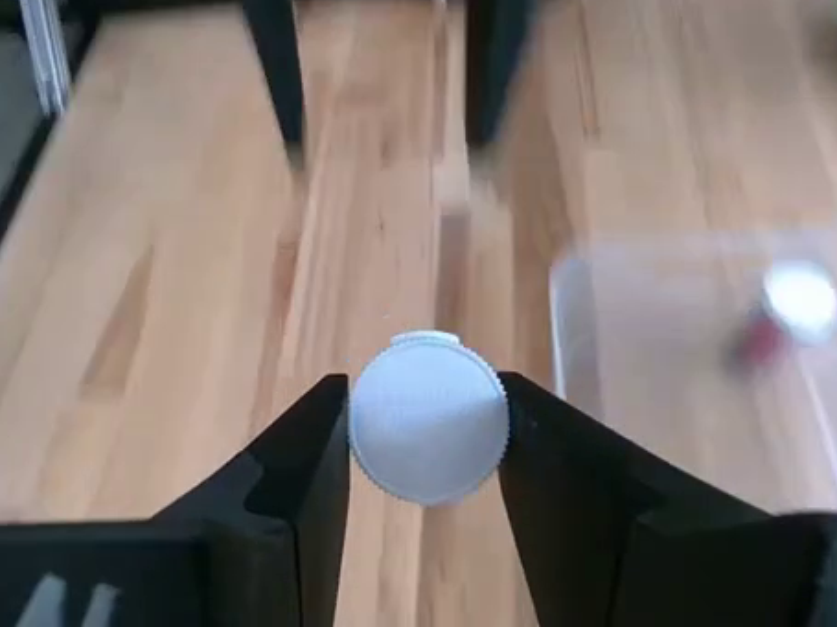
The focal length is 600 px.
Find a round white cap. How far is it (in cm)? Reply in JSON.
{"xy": [804, 306], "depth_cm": 24.2}
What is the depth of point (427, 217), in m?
0.370
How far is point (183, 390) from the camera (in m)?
0.342
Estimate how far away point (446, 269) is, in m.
0.351
